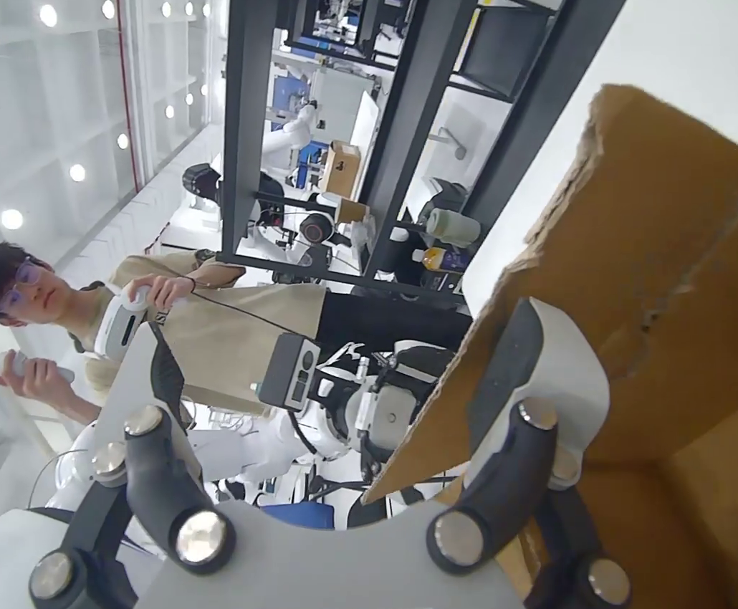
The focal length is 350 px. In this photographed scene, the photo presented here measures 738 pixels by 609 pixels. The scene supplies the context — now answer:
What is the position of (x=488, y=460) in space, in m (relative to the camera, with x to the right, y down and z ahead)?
(0.023, 0.031, 0.072)

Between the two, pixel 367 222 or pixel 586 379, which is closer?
pixel 586 379

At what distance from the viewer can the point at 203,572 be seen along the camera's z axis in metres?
0.05

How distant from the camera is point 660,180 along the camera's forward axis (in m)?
0.10

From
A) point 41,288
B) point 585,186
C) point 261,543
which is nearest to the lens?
point 261,543

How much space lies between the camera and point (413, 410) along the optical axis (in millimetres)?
329

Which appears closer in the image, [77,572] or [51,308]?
[77,572]

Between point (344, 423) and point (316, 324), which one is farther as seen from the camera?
point (316, 324)

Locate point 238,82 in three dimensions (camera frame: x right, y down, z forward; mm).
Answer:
(-203, -341, 499)

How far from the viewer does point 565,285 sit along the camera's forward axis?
11.4 centimetres

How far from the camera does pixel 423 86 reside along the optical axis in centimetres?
55.7

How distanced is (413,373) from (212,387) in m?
0.55

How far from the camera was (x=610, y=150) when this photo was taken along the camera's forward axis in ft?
0.30

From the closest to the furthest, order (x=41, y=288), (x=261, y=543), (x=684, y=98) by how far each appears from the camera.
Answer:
(x=261, y=543), (x=684, y=98), (x=41, y=288)

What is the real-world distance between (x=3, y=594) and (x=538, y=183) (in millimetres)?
762

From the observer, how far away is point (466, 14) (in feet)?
1.52

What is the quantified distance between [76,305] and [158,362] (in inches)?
35.24

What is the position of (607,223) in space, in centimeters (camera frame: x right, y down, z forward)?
(7.0, -2.3, 10.3)

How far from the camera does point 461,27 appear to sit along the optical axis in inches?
18.56

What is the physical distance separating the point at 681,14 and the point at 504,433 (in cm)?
48.2

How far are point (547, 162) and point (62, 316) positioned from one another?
1008 millimetres

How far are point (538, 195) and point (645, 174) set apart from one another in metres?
0.45

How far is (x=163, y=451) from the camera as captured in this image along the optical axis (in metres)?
0.07
